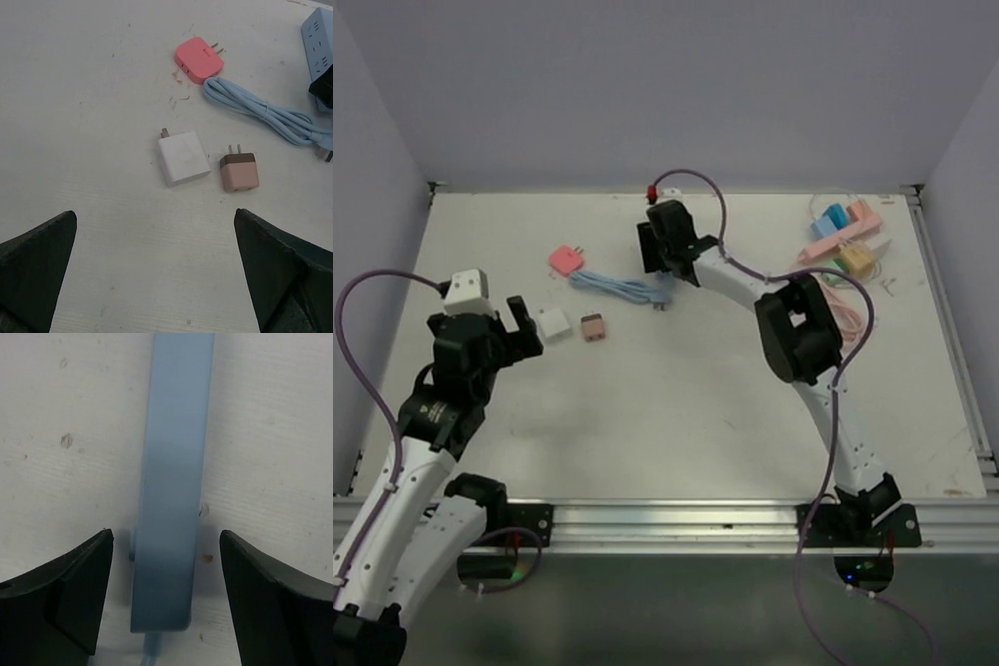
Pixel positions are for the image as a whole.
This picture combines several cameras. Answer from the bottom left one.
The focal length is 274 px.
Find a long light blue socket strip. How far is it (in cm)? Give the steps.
Position in the image: (173, 471)
Edges: (139, 496), (200, 501)
Size in the image = sqrt((200 - 139)**2 + (501 - 496)**2) = 61 px
Real size ~ 2.8 cm
Depth = focal length * real size / size in the image = 274 * 2.8 / 61 = 12.6 cm
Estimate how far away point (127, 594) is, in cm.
15.9
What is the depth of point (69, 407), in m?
0.158
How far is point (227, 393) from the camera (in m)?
0.158
